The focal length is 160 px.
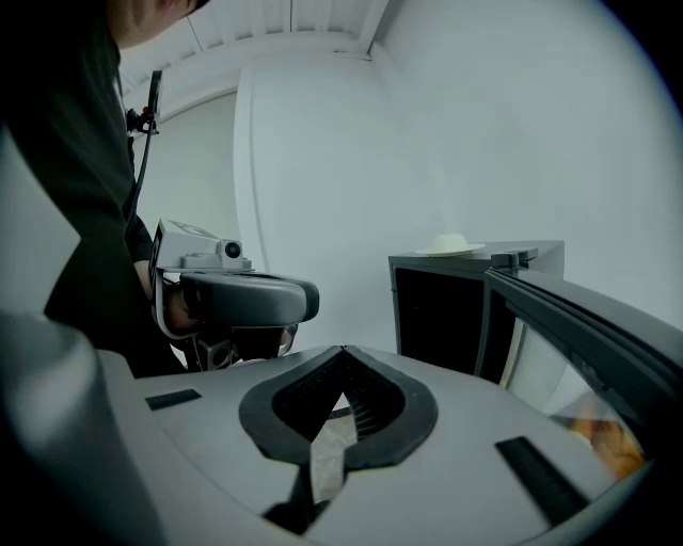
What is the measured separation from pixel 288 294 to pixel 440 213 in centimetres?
95.7

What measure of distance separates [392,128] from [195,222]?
1.33 metres

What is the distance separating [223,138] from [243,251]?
2.676 feet

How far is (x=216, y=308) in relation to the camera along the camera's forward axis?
0.09 m

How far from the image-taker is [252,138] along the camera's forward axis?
67.6 centimetres

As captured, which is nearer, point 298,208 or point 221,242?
point 221,242

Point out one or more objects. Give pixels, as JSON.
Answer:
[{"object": "open door", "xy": [583, 321]}, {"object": "plate", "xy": [471, 249]}]

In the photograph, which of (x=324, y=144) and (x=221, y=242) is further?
(x=324, y=144)

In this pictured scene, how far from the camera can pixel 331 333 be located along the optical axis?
2.733 ft

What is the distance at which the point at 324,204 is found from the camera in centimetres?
76.8

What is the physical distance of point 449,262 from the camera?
26.8cm

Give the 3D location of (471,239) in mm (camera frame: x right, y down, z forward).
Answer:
(595, -142, 632)

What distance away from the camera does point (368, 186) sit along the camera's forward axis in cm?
78.9

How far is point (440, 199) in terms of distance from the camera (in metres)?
0.77

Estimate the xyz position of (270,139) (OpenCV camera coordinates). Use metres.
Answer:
(-0.400, -0.716, 0.693)

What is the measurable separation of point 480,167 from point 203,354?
3.069 ft

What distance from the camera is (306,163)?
0.74 meters
